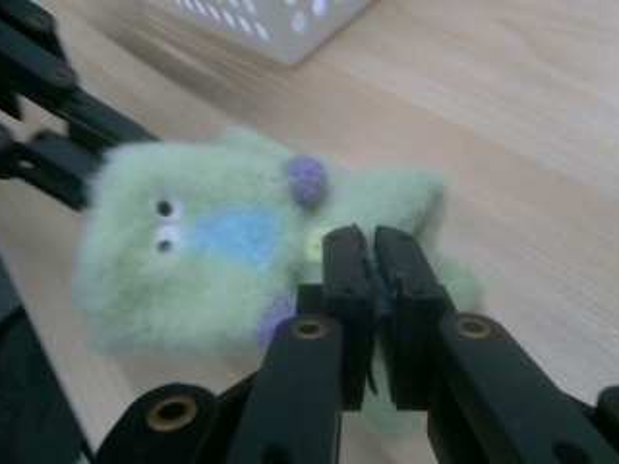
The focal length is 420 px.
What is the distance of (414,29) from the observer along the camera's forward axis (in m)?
0.220

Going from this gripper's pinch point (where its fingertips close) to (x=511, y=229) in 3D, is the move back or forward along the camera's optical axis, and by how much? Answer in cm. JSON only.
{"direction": "forward", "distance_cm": 3.6}

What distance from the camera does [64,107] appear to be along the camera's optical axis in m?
0.141

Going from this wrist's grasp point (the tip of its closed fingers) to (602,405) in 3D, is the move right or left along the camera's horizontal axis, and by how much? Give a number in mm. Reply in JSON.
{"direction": "right", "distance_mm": 26}

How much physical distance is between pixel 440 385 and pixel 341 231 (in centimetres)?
4.0

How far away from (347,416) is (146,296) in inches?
2.62

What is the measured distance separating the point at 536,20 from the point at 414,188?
0.513 feet

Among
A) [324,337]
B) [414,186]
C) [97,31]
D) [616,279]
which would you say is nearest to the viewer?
[324,337]

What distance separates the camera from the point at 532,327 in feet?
0.422

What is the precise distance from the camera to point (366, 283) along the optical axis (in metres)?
0.078

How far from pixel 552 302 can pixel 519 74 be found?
10.9cm

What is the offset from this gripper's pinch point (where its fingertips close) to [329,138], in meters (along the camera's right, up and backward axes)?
(-0.004, 0.050, -0.085)

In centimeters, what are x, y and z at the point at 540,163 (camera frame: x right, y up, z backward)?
(8.9, 2.6, -15.8)

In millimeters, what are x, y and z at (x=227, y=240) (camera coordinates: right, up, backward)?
(-23, -2, -117)

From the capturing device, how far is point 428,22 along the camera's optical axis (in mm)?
221

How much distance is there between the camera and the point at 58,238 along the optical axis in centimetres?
21.4

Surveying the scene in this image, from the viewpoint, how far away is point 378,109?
0.198 meters

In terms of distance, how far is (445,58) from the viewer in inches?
7.96

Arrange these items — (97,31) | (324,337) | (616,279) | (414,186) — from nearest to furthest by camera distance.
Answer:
(324,337) → (414,186) → (616,279) → (97,31)

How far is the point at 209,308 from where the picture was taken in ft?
0.354

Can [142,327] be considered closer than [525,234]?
Yes

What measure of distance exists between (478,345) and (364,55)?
0.193 meters

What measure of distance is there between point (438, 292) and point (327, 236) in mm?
29

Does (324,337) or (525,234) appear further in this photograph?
(525,234)

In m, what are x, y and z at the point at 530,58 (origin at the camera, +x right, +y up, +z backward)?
(0.101, 0.079, -0.187)

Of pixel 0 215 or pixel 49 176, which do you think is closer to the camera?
pixel 49 176

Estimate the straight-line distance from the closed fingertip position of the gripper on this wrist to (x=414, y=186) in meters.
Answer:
0.023
